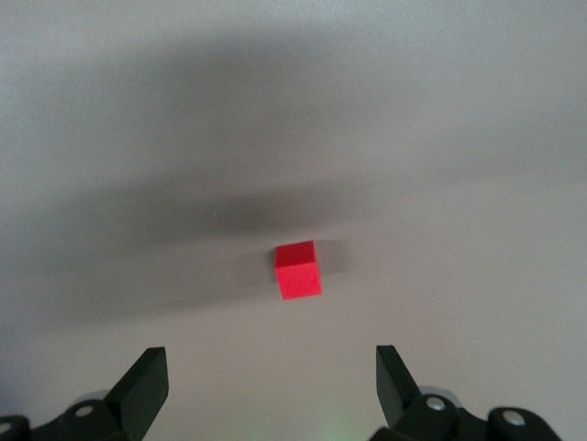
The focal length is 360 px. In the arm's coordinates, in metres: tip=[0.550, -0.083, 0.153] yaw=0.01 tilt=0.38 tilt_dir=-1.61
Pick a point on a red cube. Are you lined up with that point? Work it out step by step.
Red cube: pixel (298, 270)
Spot straight below the gripper: (284, 202)
Gap right in the picture ~ 0.012 m
Gap up in the picture ~ -0.047 m
Picture right, in the arm's axes = (cos(yaw), sin(yaw)) = (cos(0.01), sin(0.01)) = (1.000, 0.010)
Picture up, in the arm's axes = (-sin(yaw), cos(yaw)) = (-0.010, 1.000)
Move = gap right * picture right + gap up * picture up = 0.012 * (1.000, 0.010) + (-0.047) * (-0.010, 1.000) = (0.012, -0.047) m
Goal = tip + move = (0.550, -0.083) + (0.012, -0.047) = (0.562, -0.130) m
Length of the move = sqrt(0.012**2 + (-0.047)**2) = 0.049 m
Lined up (within 0.02 m)? 0.049 >= 0.02, so no
